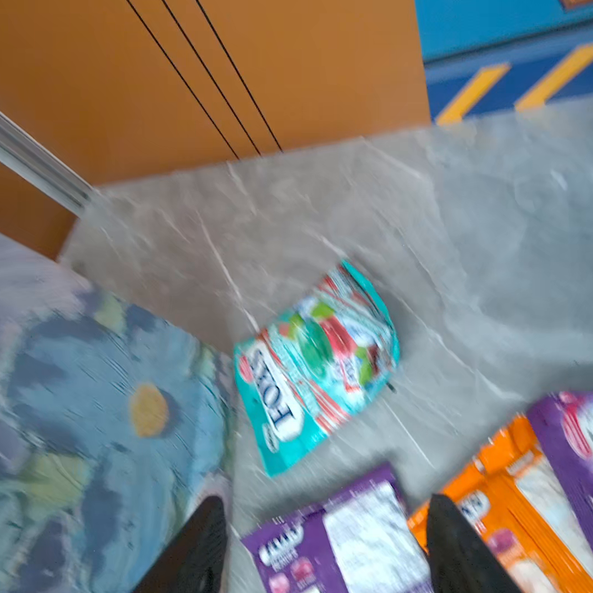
Prompt: Lateral offset, tool tip to the orange packet at column 509, row 497? A rough figure will do.
Response: Best guess: 12 centimeters right.

Prompt: Please check if the fingers are aligned to the teal snack packet at column 316, row 362 within 4.9 centimeters.
Response: no

Prompt: Is the purple plastic packet at column 342, row 566 positioned to the left or right of the gripper in this frame?
Response: right

Prompt: Should the arm shift up or down, in the image from its camera, to be aimed at the purple plastic packet at column 342, row 566?
Response: Nudge it down.

Prompt: What is the forward (approach-axis) distance from the jaw tips to the teal snack packet at column 316, row 362? A rough figure will do.
Response: 22 centimeters along the approach axis.

Prompt: How much approach distance remains between the fingertips and the purple plastic packet at column 342, row 566? A rough figure will do.
Response: Close to 10 centimeters.

